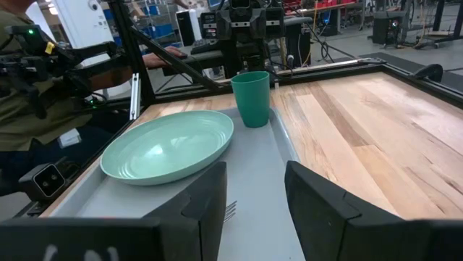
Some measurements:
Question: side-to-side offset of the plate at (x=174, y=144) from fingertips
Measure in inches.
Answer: left: 5.4

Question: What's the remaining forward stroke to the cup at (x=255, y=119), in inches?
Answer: 15.0

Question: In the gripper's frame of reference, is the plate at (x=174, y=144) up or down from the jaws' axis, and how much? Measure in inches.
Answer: down: 5.5

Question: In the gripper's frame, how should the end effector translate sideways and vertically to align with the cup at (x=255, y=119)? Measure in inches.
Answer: right: 1.2, down: 3.7

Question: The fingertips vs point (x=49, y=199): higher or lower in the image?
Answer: higher

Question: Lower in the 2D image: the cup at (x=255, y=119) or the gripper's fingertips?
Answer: the gripper's fingertips

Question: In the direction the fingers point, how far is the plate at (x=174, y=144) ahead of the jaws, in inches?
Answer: 13.9

